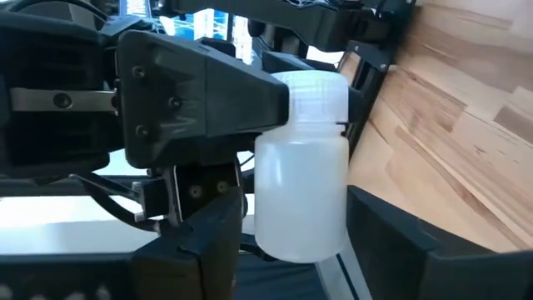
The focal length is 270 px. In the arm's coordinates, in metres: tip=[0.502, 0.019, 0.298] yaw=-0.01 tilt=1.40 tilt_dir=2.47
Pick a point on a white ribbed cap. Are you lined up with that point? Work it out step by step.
White ribbed cap: at (317, 87)
Spot straight below the gripper: (298, 195)
Error right in the picture ≈ 0.023 m
Error up in the picture ≈ 0.037 m
Picture right, in the arm's axes = (cos(yaw), sin(yaw)) = (cos(-0.01), sin(-0.01)) = (1.000, -0.010)
Picture up, in the arm's axes = (-sin(yaw), cos(yaw)) = (0.010, 1.000)
Move = error right · picture right + error up · picture up = 0.023 · (1.000, -0.010) + 0.037 · (0.010, 1.000) = (0.023, 0.037) m
Goal = tip + move = (0.502, 0.019) + (0.023, 0.037) = (0.525, 0.056) m
Length of the move = √(0.023² + 0.037²) = 0.044 m
Lined up (within 0.02 m)? 0.044 ≥ 0.02, so no
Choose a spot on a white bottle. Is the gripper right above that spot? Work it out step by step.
White bottle: at (301, 149)
Spot straight below the gripper: (298, 195)
Error right in the picture ≈ 0.014 m
Error up in the picture ≈ 0.016 m
Picture right, in the arm's axes = (cos(yaw), sin(yaw)) = (cos(-0.01), sin(-0.01)) = (1.000, -0.010)
Picture up, in the arm's axes = (-sin(yaw), cos(yaw)) = (0.010, 1.000)
Move = error right · picture right + error up · picture up = 0.014 · (1.000, -0.010) + 0.016 · (0.010, 1.000) = (0.014, 0.016) m
Goal = tip + move = (0.502, 0.019) + (0.014, 0.016) = (0.516, 0.035) m
Length of the move = √(0.014² + 0.016²) = 0.021 m
Lined up (within 0.02 m)? 0.021 ≥ 0.02, so no
